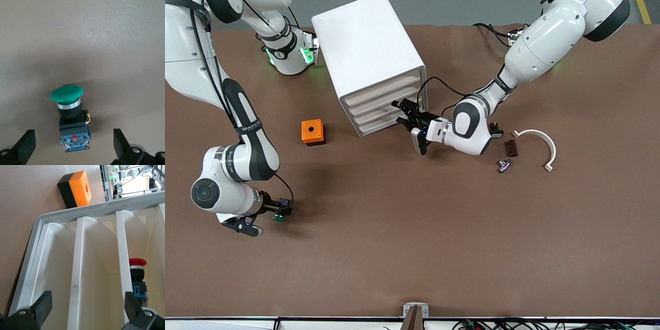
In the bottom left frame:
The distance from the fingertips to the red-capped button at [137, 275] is 90 millimeters.
